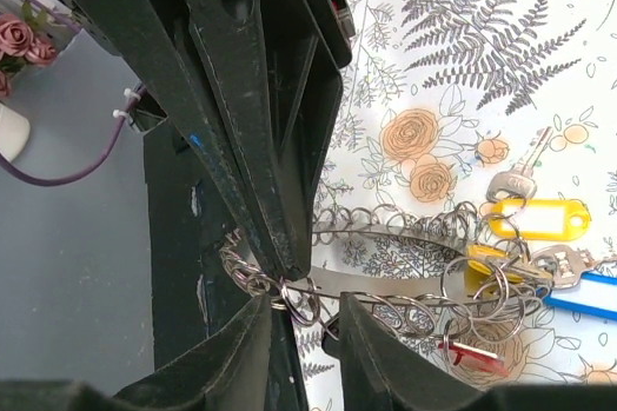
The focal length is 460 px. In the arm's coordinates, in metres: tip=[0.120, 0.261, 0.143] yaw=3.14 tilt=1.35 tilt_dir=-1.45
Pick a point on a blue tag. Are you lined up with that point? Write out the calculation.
Blue tag: pixel (598, 296)
Spot straight below the gripper: (426, 370)
Gap right in the image ≈ 0.088 m
Gap up in the image ≈ 0.025 m
Image right, in the arm's axes = (cos(yaw), sin(yaw)) = (cos(3.14), sin(3.14)) = (-1.000, 0.002)
Image up, in the arm's axes = (-sin(yaw), cos(yaw)) = (-0.002, -1.000)
Move = gap right × image right + gap up × image up = 0.088 × (-1.000, 0.002) + 0.025 × (-0.002, -1.000) = (-0.088, -0.025) m
Target = tip + move = (0.120, 0.261) + (-0.088, -0.025) = (0.032, 0.236) m
Length of the move = √((-0.088)² + (-0.025)²) = 0.091 m
Lined up (within 0.02 m)? 0.091 ≥ 0.02, so no
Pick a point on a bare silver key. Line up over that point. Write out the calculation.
Bare silver key: pixel (515, 181)
Spot straight below the gripper: (426, 370)
Gap right in the image ≈ 0.064 m
Gap up in the image ≈ 0.097 m
Image right, in the arm's axes = (cos(yaw), sin(yaw)) = (cos(3.14), sin(3.14)) = (-1.000, 0.002)
Image up, in the arm's axes = (-sin(yaw), cos(yaw)) = (-0.002, -1.000)
Move = gap right × image right + gap up × image up = 0.064 × (-1.000, 0.002) + 0.097 × (-0.002, -1.000) = (-0.064, -0.097) m
Target = tip + move = (0.120, 0.261) + (-0.064, -0.097) = (0.056, 0.164) m
Length of the move = √((-0.064)² + (-0.097)²) = 0.116 m
Lined up before moving (within 0.02 m)? 0.116 ≥ 0.02, so no
